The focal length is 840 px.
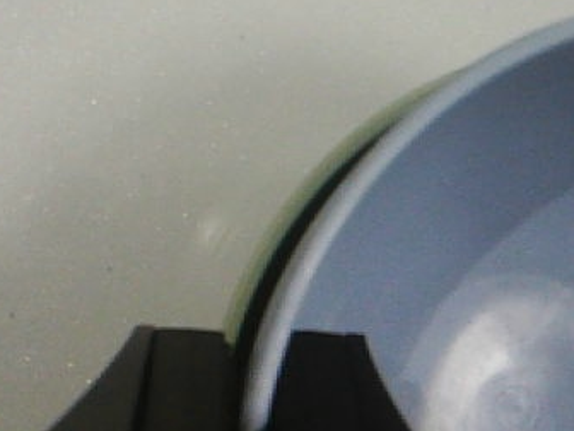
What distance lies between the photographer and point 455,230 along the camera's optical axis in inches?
6.15

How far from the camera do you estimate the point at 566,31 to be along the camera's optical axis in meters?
0.127

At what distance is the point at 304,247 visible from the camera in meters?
0.115

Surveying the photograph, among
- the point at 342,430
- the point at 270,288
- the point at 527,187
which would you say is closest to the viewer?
the point at 342,430

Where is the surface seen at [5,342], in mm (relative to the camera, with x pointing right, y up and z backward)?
(-62, -28, -185)

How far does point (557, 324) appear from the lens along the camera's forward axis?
0.170 meters

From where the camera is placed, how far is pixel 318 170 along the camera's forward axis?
0.641 ft

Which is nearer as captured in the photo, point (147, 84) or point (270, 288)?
point (270, 288)

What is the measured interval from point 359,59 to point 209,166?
44mm

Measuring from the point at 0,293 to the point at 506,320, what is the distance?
0.108 meters

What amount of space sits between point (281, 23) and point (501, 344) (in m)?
0.088

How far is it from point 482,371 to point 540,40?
7.1 centimetres

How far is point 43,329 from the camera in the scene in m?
0.186

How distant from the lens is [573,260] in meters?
0.168

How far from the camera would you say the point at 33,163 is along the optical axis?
0.186 meters

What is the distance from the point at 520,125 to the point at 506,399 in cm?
5.8

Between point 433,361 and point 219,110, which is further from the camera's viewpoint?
point 219,110

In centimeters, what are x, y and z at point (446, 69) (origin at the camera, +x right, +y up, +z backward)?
(3.8, 3.5, -20.4)

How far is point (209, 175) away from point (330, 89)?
35mm

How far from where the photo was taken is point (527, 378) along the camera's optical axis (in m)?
0.170

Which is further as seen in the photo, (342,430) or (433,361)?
(433,361)

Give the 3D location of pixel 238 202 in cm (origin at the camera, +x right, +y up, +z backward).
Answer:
(-1.1, 0.3, -19.5)

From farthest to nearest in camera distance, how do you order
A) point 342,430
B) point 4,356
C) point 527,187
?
point 4,356 > point 527,187 > point 342,430
